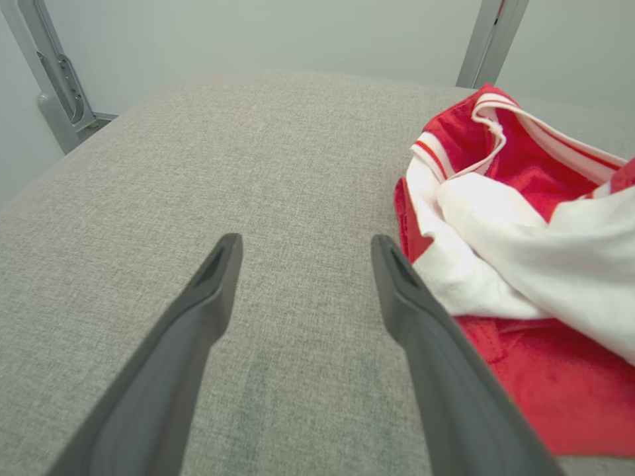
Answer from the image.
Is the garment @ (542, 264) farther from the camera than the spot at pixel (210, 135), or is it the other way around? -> Farther: the spot at pixel (210, 135)
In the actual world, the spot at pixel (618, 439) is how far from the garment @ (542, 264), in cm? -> Close to 7.5 cm.
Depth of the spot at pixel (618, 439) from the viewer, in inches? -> Around 5.1 in.
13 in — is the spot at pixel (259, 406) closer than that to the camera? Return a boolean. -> True
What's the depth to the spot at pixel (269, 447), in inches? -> About 5.1 in from the camera.
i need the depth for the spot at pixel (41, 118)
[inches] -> I'd estimate 23.3 in.
